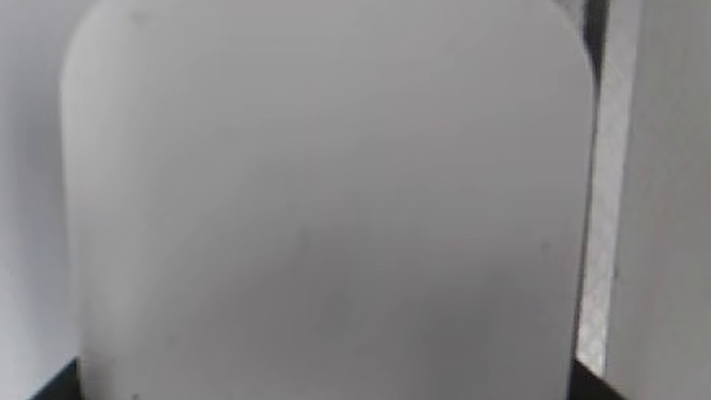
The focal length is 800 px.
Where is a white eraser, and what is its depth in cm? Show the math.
Pixel: (324, 296)
Edges: (80, 308), (573, 308)
Span in the image = 573 - 80 = 493 px
Real span ≈ 6.1 cm
Distance from the camera = focal length * real span / span in the image = 800 * 6.1 / 493 = 9.9 cm
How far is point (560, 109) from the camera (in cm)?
9.3
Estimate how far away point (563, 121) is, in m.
0.094
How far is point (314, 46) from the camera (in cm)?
8.9
